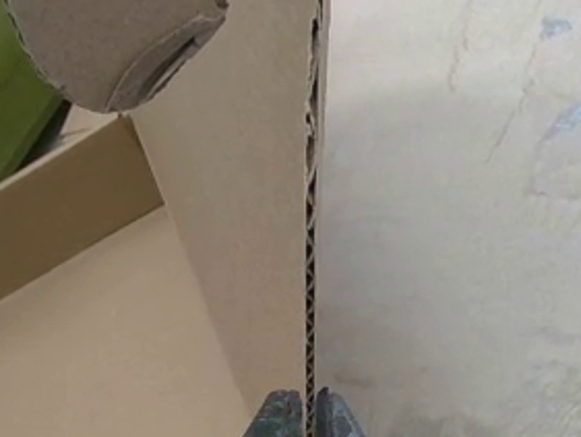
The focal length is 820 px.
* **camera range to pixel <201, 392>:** 14 inches.
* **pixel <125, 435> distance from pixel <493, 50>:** 11 inches.
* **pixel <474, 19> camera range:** 18 inches.
